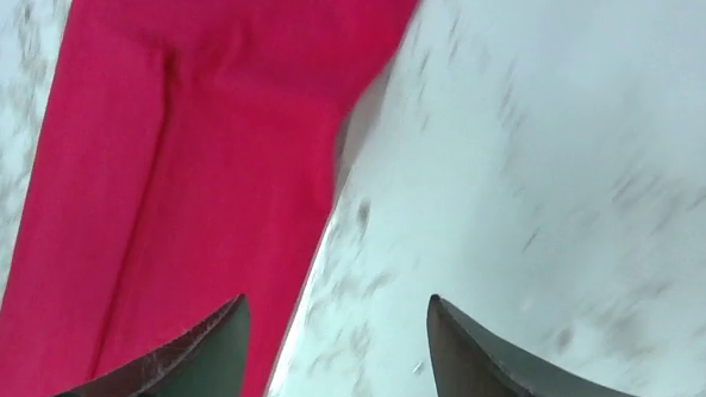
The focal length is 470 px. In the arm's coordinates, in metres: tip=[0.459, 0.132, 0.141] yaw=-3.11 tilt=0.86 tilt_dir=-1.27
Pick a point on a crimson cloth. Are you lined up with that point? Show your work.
Crimson cloth: at (211, 76)
Where the gripper would land if lowered straight down: (404, 269)
Offset right in the image ≈ -0.118 m
Offset up in the image ≈ 0.119 m
Image right, in the arm's axes = (cos(yaw), sin(yaw)) = (cos(-3.11), sin(-3.11)) = (-1.000, -0.032)
Image up, in the arm's axes = (-sin(yaw), cos(yaw)) = (0.032, -1.000)
Move = offset right * image right + offset up * image up = -0.118 * (-1.000, -0.032) + 0.119 * (0.032, -1.000) = (0.122, -0.115) m
Target = tip + move = (0.459, 0.132) + (0.122, -0.115) = (0.581, 0.017) m
Distance to move = sqrt(0.122^2 + (-0.115)^2) = 0.168 m
Lined up (within 0.02 m)? 0.168 >= 0.02, so no
